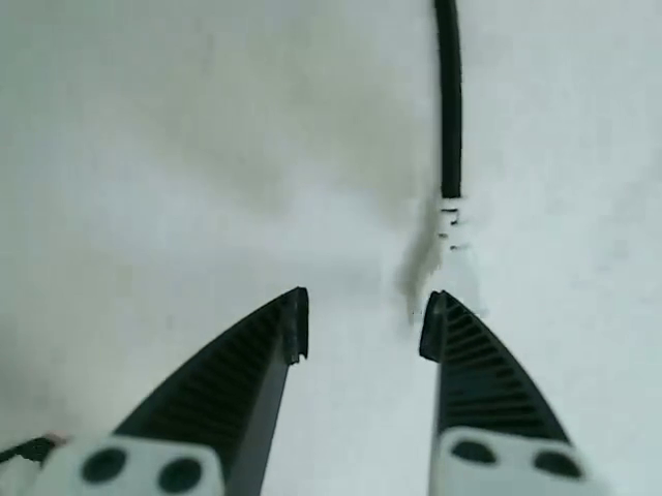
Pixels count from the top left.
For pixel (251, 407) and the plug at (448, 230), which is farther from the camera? The plug at (448, 230)
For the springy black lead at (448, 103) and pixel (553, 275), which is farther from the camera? Pixel (553, 275)
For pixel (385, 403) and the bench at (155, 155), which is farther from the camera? Pixel (385, 403)
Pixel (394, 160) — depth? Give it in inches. 5.1 in
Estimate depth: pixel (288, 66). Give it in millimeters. 119 mm
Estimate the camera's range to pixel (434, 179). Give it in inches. 5.2 in
